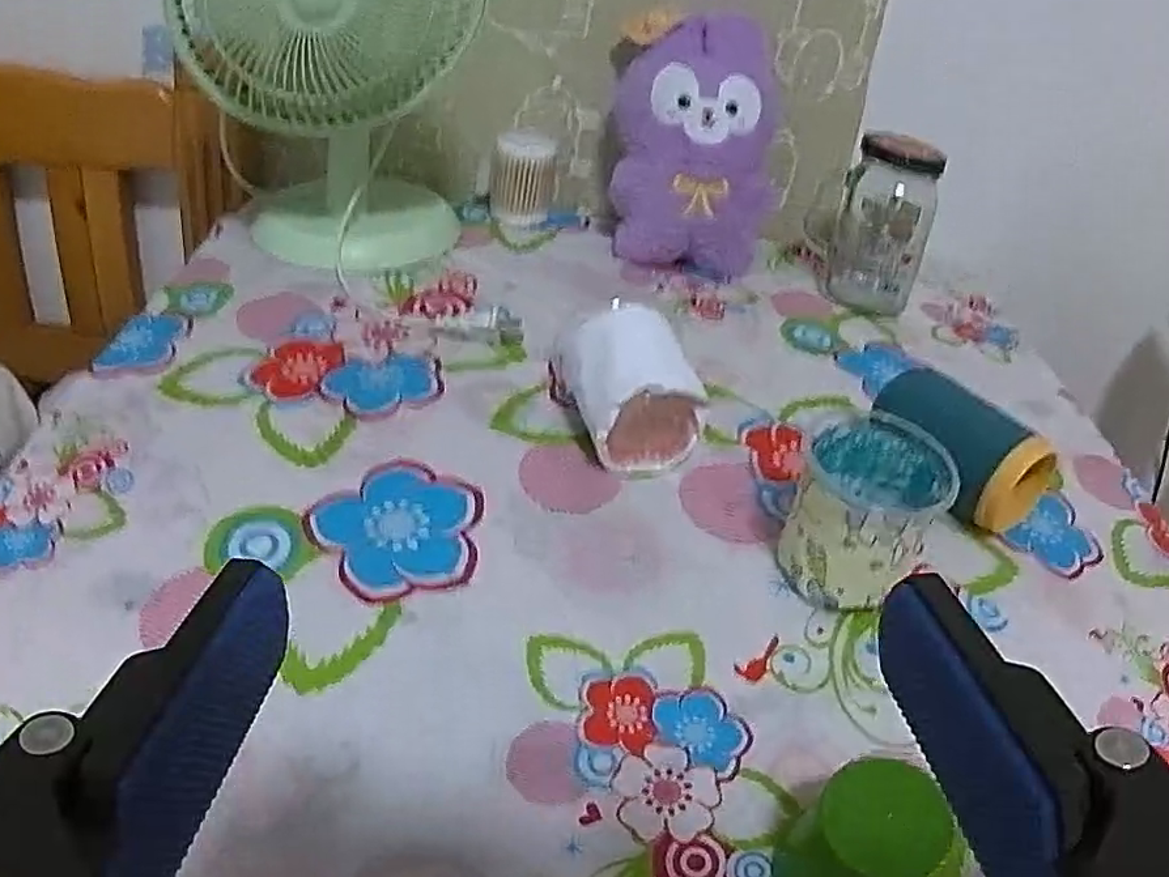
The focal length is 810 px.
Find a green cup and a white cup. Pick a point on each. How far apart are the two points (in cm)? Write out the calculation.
Green cup: pixel (863, 838), depth ≈ 20.9 cm
White cup: pixel (633, 390), depth ≈ 40.3 cm
Gap across the image ≈ 14.8 cm
Depth gap = 40.3 - 20.9 = 19.4 cm
Straight-line distance = √(gap across the image² + depth gap²) = √(14.8² + 19.4²) = 24.4 cm
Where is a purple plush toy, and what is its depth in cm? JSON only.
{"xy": [693, 143], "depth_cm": 62.9}
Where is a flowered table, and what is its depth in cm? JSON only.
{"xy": [438, 875], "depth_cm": 22.7}
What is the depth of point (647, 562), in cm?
37.6
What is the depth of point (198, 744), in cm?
7.9
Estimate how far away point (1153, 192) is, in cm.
74.3
